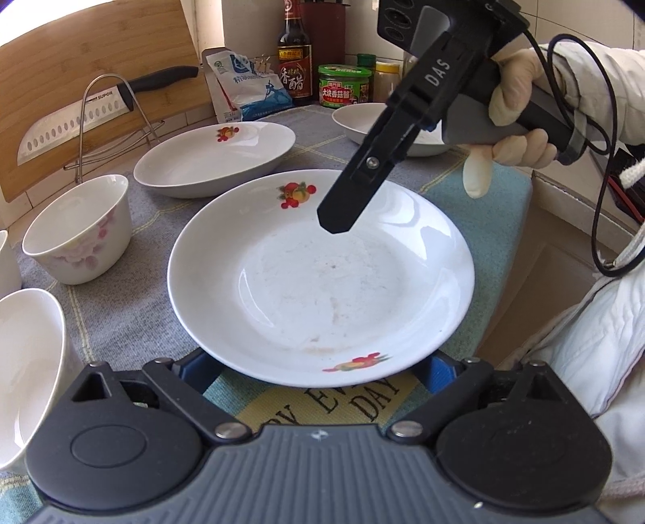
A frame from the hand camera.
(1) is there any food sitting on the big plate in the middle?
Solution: no, there's no food on it, just a printed fruit pattern and some smudges.
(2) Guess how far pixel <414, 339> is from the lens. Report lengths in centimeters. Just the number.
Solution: 13.9
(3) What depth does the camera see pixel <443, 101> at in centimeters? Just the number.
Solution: 9.9
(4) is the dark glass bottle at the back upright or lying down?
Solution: upright
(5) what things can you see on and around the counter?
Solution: white plates and bowls, a knife, a cutting board, a dark bottle, a printed bag, some jars
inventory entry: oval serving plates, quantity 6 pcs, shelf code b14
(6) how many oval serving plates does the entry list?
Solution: 6 pcs
